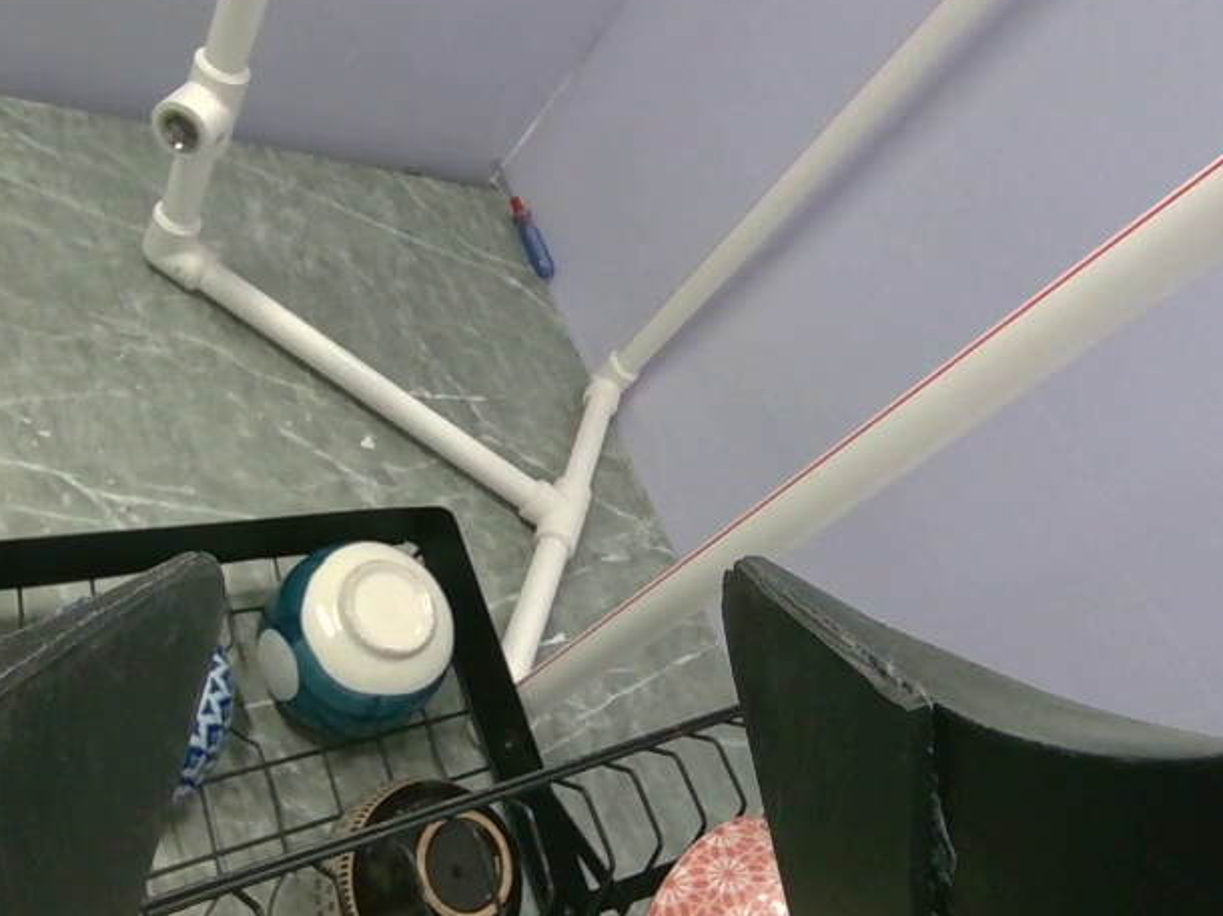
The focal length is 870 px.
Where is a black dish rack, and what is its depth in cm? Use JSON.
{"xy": [686, 780], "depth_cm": 62.5}
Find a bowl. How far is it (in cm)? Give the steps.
Pixel: (355, 628)
Endpoints: (285, 711), (426, 569)
Apparent size = √((426 − 285)² + (711 − 569)²) = 200 px
Actual size ≈ 11.1 cm
Depth = focal length × actual size / apparent size = 870 × 11.1 / 200 = 48.3 cm
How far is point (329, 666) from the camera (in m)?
0.461
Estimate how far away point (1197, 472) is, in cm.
50.1
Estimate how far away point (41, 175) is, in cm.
64.0
